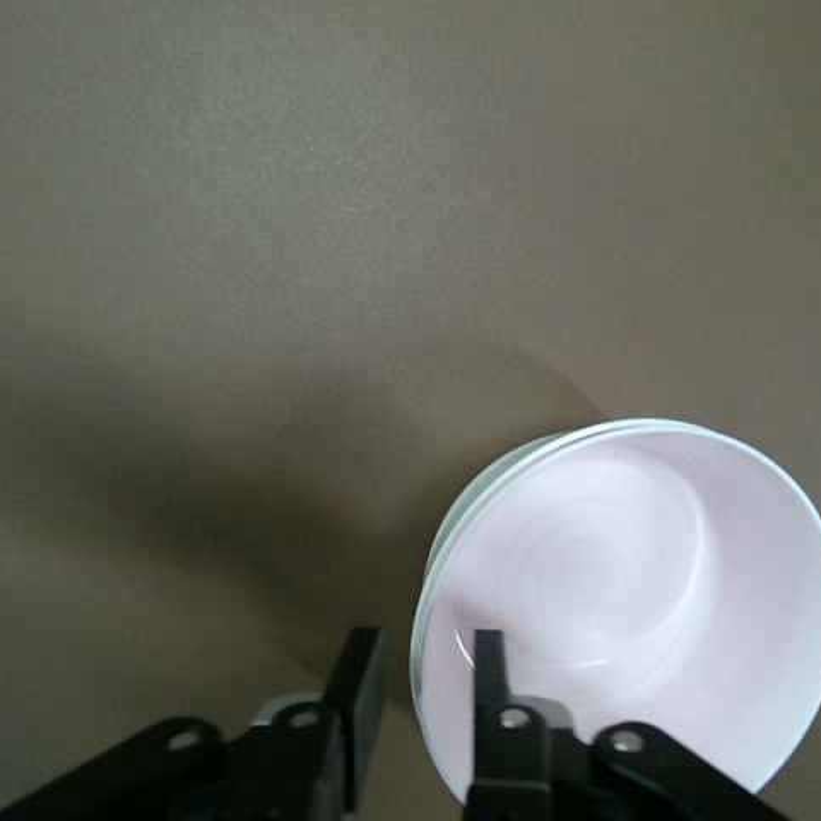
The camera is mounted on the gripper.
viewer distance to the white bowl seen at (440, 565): 6.3in
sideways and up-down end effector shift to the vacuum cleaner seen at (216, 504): not found
